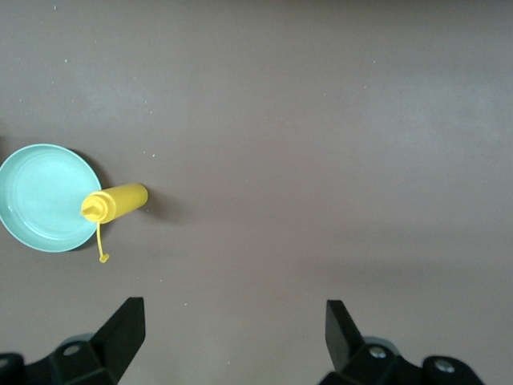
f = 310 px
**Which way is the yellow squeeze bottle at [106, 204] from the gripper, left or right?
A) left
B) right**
A)

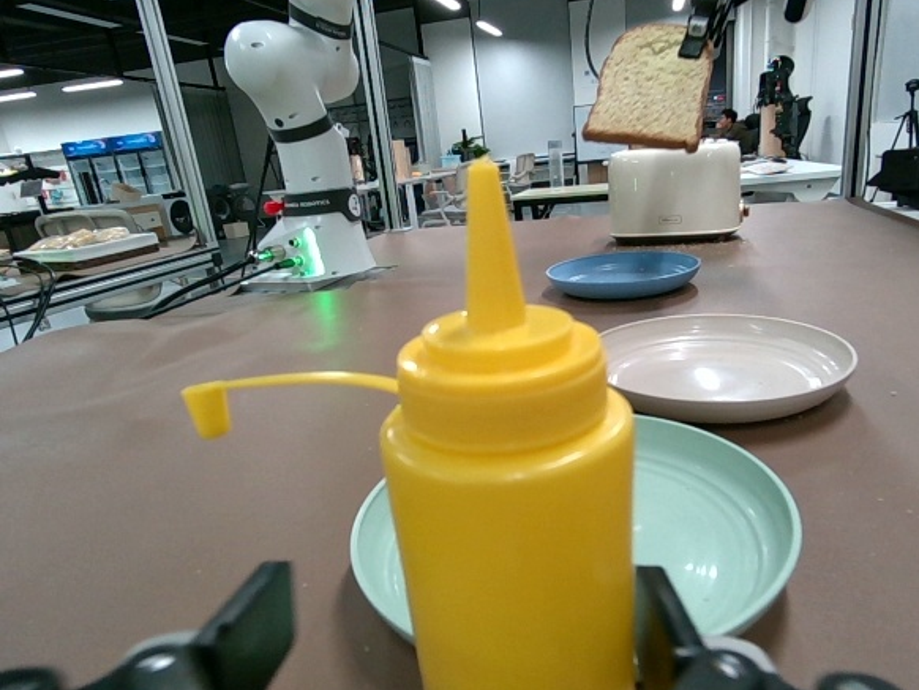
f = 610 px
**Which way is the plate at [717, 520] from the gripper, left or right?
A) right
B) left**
A)

